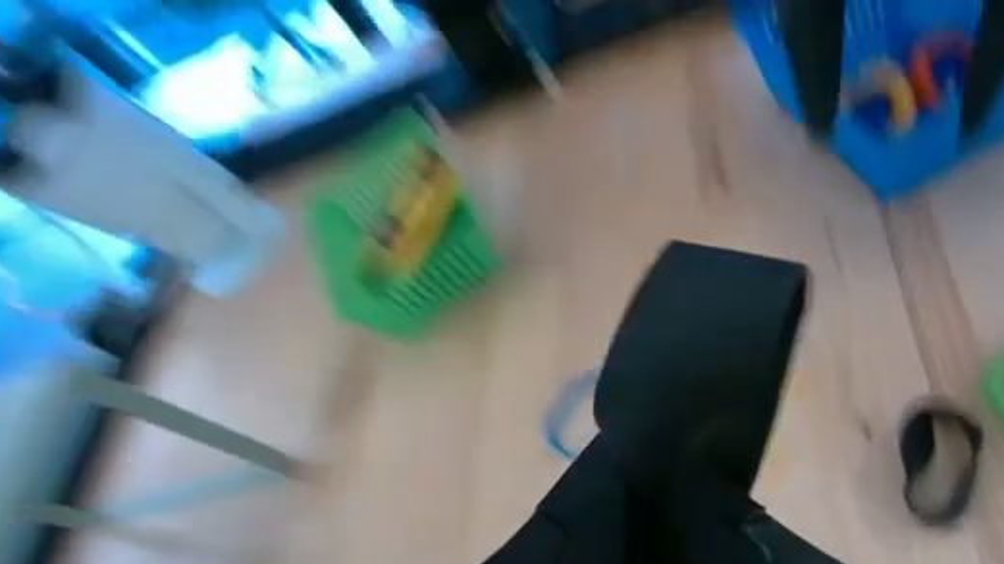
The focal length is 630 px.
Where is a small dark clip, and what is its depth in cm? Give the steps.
Location: (939, 459)
Opposite edges: (926, 523), (948, 403)
Span in pixels = √((948 − 926)² + (523 − 403)²) = 122 px
Actual span ≈ 5.3 cm
Distance from the camera = focal length × actual span ÷ span in pixels = 630 × 5.3 ÷ 122 = 27.4 cm
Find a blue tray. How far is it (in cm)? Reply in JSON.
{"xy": [910, 97], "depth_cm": 33.0}
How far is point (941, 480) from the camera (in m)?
0.261
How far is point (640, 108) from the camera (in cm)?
46.0
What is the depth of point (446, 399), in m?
0.399
